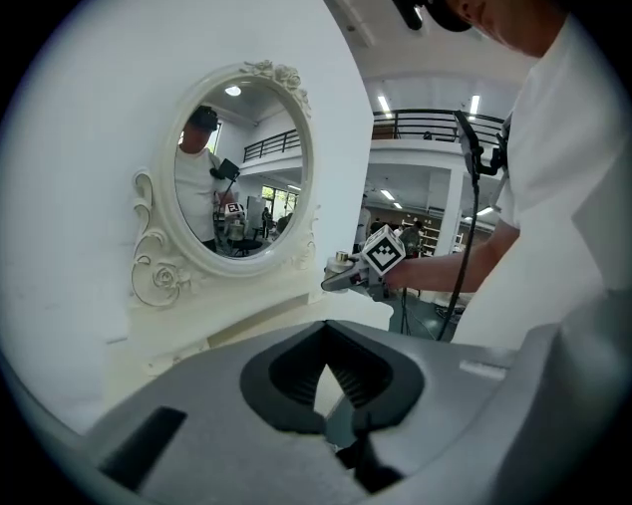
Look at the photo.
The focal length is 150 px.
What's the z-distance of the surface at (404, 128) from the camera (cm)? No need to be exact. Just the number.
220
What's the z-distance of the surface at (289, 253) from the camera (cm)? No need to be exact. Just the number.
60
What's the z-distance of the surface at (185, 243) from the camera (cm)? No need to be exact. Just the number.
30
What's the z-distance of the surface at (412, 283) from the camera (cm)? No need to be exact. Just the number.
30
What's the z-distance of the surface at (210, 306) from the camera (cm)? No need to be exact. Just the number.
36
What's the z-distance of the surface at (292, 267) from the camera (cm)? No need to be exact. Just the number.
65
